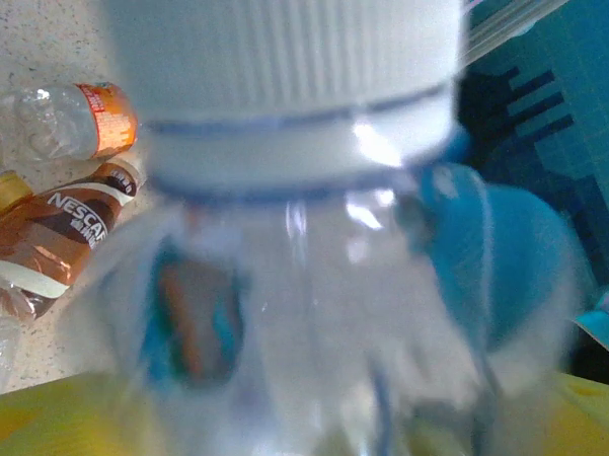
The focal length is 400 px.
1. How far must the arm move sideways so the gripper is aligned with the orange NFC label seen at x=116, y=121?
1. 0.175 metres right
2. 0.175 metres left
2
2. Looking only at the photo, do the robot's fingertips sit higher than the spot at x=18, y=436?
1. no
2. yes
2
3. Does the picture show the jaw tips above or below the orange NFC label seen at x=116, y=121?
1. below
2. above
1
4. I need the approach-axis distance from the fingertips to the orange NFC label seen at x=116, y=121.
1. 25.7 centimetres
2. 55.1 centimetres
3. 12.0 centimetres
1
